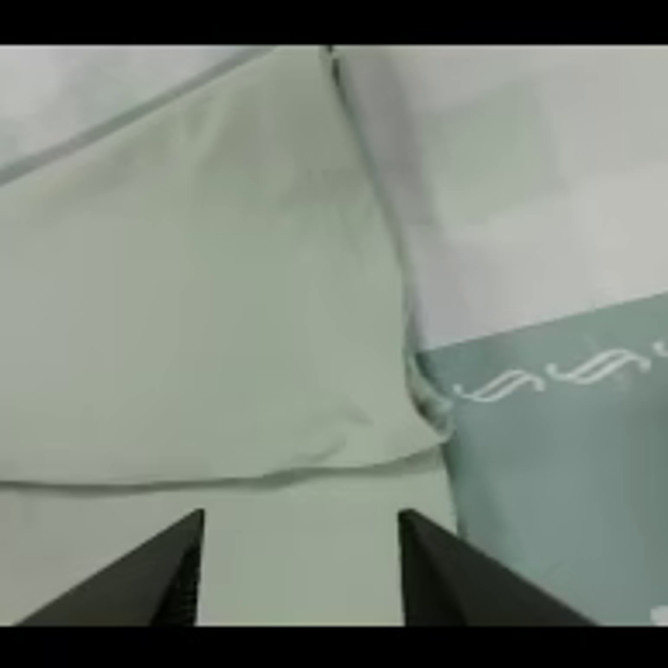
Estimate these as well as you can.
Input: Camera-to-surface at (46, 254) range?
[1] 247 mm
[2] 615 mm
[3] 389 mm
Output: [3]
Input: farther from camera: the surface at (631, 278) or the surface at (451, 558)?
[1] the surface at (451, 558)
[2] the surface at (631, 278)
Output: [2]
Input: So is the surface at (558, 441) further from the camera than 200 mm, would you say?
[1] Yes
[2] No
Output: [1]
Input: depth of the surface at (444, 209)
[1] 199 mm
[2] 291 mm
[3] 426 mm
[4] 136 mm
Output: [2]
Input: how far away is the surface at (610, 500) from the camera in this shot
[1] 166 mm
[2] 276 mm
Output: [2]
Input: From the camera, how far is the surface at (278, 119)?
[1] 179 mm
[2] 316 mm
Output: [2]
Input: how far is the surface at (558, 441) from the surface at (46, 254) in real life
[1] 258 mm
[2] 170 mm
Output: [1]
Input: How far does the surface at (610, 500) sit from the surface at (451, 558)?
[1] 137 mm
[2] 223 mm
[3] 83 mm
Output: [1]
